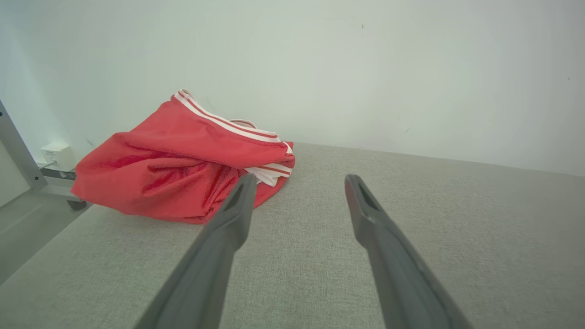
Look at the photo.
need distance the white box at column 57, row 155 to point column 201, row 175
0.91 meters
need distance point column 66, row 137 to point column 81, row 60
0.32 meters
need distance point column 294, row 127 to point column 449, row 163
0.40 meters
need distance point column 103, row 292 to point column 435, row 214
0.40 meters
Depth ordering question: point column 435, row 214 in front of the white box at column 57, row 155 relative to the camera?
yes
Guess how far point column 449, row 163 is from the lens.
0.46 meters
